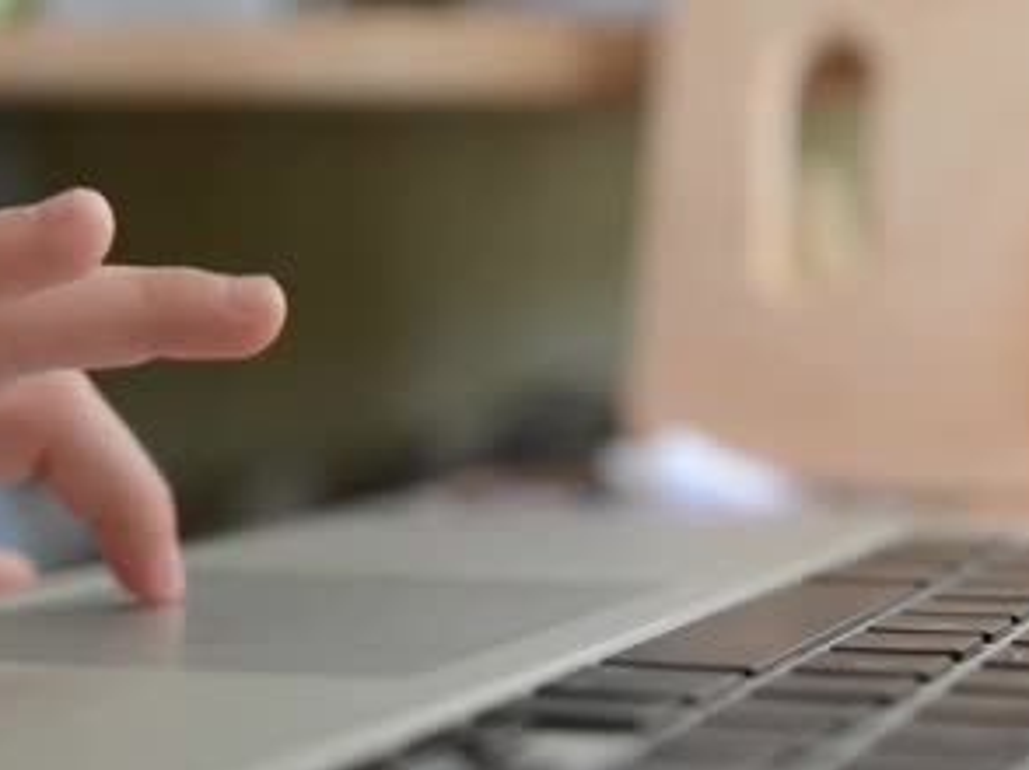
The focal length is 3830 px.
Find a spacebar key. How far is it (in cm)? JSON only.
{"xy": [764, 628], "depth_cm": 38.3}
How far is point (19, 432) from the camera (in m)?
0.449
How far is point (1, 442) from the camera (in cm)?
45.1
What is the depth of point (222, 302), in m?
0.391
